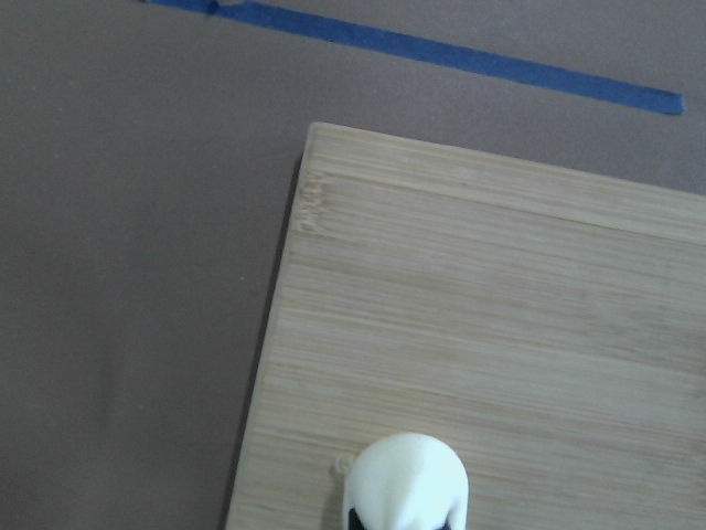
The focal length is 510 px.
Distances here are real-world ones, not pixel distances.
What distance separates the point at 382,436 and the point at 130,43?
0.579 ft

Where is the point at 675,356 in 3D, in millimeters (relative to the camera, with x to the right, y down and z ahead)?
(113, 33, 179)

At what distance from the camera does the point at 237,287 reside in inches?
7.42

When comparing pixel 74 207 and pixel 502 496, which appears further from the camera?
pixel 74 207

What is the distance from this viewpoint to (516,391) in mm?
173

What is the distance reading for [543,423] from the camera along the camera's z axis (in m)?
0.172

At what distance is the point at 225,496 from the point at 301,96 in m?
0.151

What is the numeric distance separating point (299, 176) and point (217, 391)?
8.2 centimetres

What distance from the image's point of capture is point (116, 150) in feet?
0.636

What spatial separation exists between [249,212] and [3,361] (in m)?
0.101

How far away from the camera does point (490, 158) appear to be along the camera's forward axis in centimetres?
18.7

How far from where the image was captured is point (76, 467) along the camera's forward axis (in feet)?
0.576

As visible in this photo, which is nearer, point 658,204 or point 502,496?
point 502,496

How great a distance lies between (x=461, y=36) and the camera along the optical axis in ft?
0.691

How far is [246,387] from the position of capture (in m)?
0.183

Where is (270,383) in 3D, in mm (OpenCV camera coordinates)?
(-28, 40, 169)

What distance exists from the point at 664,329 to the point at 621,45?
0.120 metres

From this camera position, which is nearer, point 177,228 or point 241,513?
point 241,513

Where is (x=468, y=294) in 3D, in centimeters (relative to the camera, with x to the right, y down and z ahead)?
(4.0, 1.1, 17.8)

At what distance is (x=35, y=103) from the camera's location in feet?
0.639
